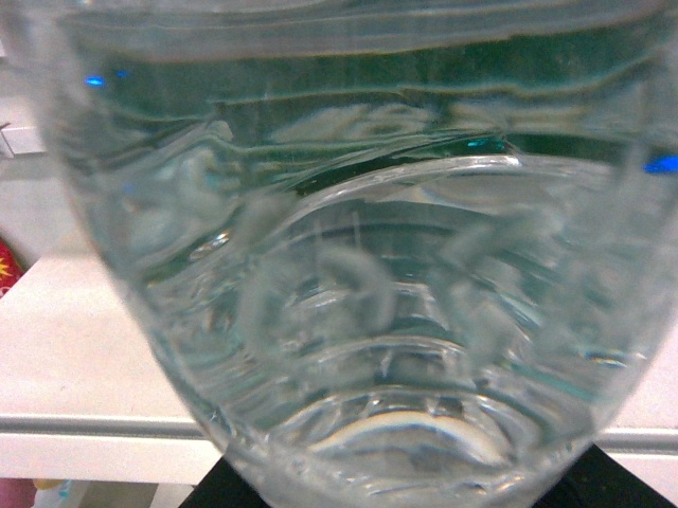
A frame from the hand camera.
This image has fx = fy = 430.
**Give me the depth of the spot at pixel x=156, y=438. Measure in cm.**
Roughly 21.6 centimetres.

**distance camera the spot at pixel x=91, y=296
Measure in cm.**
Around 29.9 centimetres.

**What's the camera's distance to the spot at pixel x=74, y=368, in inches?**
The depth is 9.9 inches.

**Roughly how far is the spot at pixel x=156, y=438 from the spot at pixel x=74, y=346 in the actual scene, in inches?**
roughly 3.8 inches

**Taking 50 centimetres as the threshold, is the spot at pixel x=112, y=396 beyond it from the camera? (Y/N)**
N

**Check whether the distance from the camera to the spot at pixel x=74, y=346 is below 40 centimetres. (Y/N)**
Y

